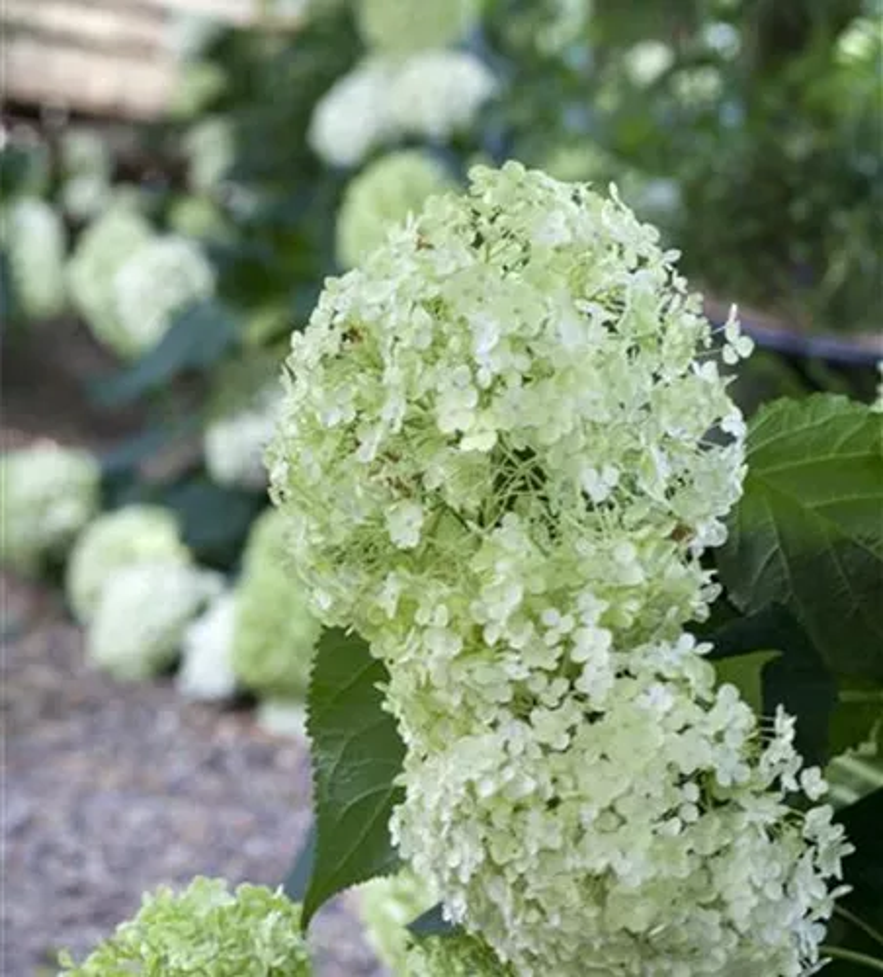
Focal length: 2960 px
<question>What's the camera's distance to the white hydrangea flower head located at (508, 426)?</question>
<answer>Around 1.12 m.</answer>
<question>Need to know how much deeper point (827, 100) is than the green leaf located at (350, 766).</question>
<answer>Around 1.06 m.</answer>
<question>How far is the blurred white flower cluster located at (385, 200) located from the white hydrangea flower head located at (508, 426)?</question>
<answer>Around 1.84 m.</answer>
